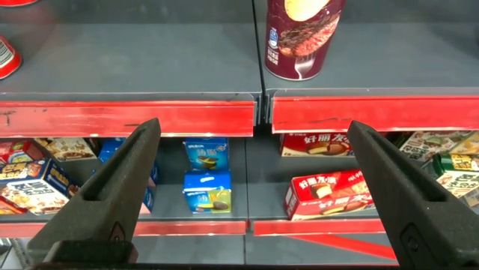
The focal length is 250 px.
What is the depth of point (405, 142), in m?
0.61
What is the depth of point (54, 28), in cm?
32.8
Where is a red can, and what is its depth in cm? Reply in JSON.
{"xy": [12, 60], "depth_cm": 26.9}
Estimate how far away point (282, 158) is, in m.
0.66
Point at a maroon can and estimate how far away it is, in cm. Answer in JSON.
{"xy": [303, 19], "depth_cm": 21.6}
